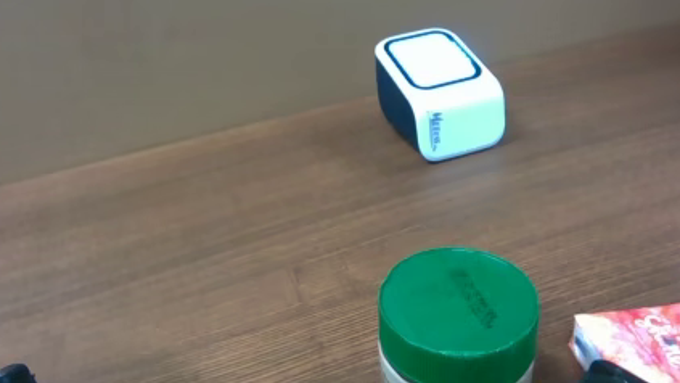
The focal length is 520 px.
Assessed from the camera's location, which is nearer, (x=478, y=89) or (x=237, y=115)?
(x=478, y=89)

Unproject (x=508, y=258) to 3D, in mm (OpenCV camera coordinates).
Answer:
(116, 46, 366)

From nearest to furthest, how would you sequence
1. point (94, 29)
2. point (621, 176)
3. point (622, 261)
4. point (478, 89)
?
point (622, 261), point (621, 176), point (478, 89), point (94, 29)

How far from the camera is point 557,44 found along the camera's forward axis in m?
0.711

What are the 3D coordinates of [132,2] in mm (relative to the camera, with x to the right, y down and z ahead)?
(-211, -192, 523)

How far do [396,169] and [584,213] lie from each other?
163 mm

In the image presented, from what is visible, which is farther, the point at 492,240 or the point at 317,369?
the point at 492,240

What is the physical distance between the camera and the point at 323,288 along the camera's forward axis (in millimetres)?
360

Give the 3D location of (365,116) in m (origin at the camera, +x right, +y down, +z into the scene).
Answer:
(0.028, -0.084, 0.598)

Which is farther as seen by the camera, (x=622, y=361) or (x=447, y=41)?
(x=447, y=41)

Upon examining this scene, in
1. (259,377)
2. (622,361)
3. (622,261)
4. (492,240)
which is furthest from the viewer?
(492,240)

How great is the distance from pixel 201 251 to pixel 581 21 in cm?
58.5

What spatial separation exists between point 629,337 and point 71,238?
425 millimetres

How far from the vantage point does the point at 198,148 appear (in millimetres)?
578

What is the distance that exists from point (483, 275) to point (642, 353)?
0.094 metres

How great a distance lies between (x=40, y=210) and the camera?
1.640ft

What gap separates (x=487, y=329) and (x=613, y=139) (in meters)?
0.359

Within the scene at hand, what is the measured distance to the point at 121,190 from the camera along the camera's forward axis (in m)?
0.514

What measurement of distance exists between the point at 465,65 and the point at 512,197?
0.142 metres

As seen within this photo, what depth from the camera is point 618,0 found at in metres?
0.710

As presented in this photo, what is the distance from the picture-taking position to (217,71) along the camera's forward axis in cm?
58.4

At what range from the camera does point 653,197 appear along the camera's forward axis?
40.8cm

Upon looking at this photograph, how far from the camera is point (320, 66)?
62.0 cm
